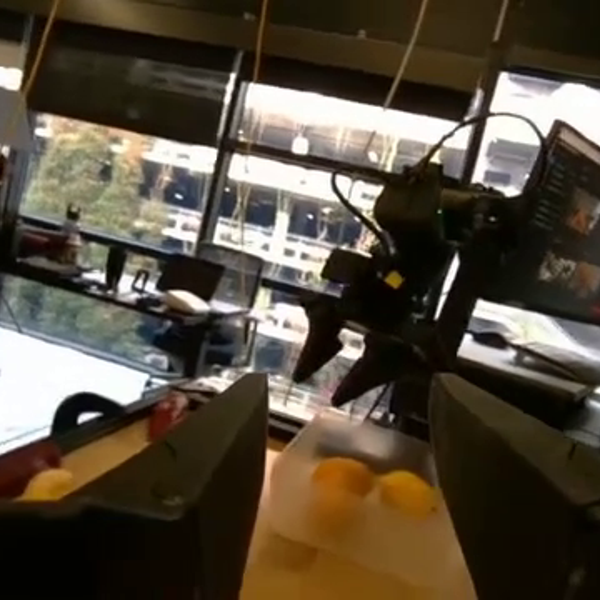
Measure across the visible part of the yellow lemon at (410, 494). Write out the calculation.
Physical size ≈ 7.1 cm
Edges: (378, 480), (436, 506)
Size in the image = √((436 − 378)² + (506 − 480)²) = 64 px
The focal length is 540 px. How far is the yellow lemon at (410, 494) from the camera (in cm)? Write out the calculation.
Distance = focal length × physical size / size in the image = 540 × 7.1 / 64 = 59.9 cm
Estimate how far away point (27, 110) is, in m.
3.522
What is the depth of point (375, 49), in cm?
315.4
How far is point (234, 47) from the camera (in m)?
3.298
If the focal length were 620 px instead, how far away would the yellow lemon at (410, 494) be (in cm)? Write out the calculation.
Distance = focal length × physical size / size in the image = 620 × 7.1 / 64 = 68.8 cm
